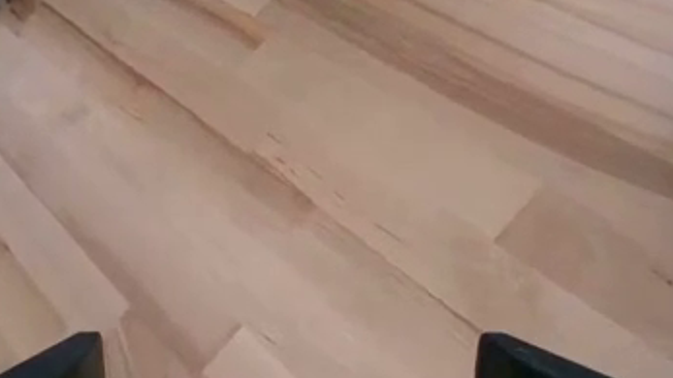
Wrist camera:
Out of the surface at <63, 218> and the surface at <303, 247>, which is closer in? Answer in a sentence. From the camera's viewpoint, the closer of the surface at <63, 218> and the surface at <303, 247> is the surface at <303, 247>.
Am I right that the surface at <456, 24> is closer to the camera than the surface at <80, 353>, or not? no
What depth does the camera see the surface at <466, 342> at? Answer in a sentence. The surface at <466, 342> has a depth from the camera of 36.4cm.
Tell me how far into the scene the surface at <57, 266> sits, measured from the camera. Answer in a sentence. The scene depth at the surface at <57, 266> is 46.7cm.
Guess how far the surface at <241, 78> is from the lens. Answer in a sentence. Along the camera's viewing axis, the surface at <241, 78> is 50.1cm out.
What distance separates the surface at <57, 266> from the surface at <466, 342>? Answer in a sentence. A straight line from the surface at <57, 266> to the surface at <466, 342> would be 31.0cm long.
